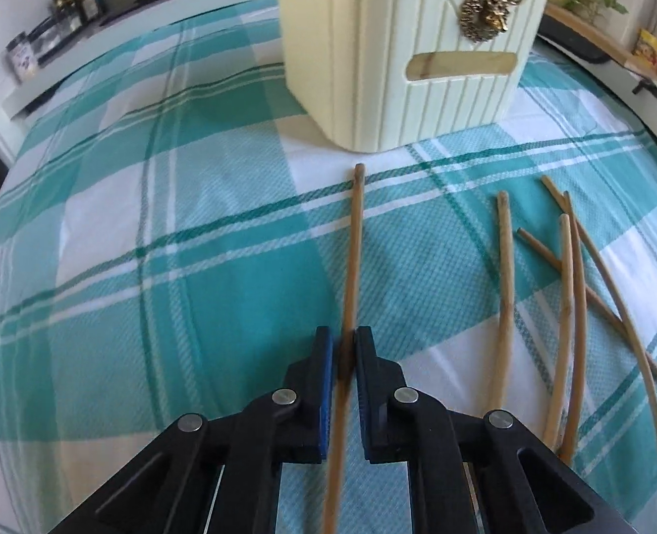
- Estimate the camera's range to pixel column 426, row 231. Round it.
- Close to 0.15 m.
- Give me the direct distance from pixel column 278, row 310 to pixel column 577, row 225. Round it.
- Somewhere around 0.18 m.
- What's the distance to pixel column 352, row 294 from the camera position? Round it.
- Pixel column 352, row 294 sits about 0.13 m away.
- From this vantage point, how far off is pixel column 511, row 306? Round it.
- 0.13 m.
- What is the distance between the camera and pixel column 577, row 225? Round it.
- I'd say 0.14 m.
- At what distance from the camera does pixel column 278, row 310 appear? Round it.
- The depth is 0.13 m.
